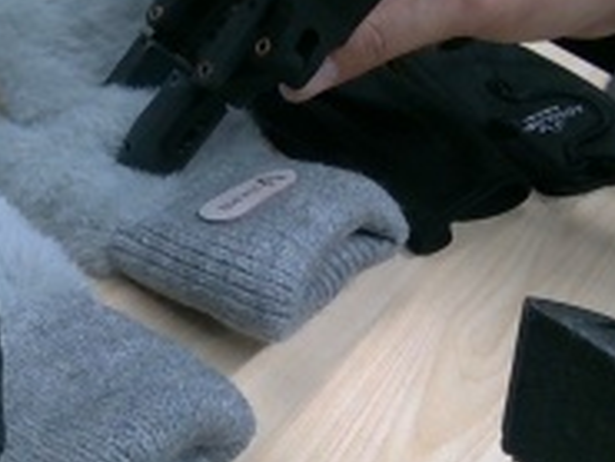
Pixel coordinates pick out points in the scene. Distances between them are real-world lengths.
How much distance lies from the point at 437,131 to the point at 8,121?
0.612 feet

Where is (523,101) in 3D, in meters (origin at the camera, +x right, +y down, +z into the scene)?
(0.107, -0.064, 0.394)

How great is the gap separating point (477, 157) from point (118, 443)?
0.23 m

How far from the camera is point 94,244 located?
0.22 m

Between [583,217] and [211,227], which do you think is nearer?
[211,227]

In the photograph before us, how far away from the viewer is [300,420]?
0.698 feet

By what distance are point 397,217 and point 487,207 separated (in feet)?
0.28

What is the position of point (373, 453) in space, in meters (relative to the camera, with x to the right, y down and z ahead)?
(0.019, 0.066, 0.213)

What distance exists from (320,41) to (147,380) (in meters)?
0.11

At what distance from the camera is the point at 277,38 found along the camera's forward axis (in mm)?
213

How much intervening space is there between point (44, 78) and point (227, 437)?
0.15m

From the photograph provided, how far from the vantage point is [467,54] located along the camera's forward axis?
0.42 m

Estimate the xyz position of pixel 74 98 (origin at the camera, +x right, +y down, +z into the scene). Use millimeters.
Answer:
(-82, -47, 249)

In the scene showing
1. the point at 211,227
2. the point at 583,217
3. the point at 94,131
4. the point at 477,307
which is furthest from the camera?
the point at 583,217

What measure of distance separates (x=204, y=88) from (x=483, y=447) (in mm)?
141

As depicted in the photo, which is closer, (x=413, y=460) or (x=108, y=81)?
(x=413, y=460)

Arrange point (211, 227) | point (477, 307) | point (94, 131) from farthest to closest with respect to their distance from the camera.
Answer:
point (477, 307) > point (94, 131) > point (211, 227)

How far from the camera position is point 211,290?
20.5 cm

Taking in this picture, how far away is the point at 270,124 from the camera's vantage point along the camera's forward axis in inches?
12.30

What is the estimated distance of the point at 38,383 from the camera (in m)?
0.16

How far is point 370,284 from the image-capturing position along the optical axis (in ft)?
0.88

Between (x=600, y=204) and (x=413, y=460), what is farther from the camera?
(x=600, y=204)

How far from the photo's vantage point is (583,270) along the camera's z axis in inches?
12.60
